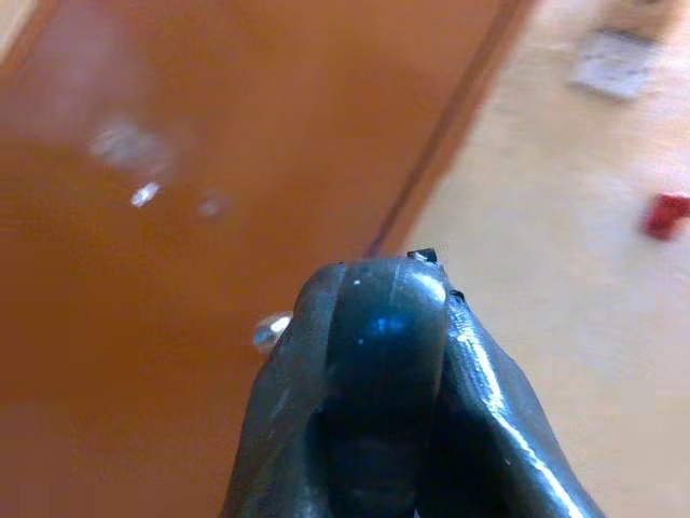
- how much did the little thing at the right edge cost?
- can't tell from a photo
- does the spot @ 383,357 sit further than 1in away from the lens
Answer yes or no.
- Yes
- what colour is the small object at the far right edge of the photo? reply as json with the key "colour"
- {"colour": "red"}
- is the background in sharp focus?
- no, the background looks quite blurry.
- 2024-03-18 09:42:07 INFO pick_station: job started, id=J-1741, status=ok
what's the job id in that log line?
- J-1741
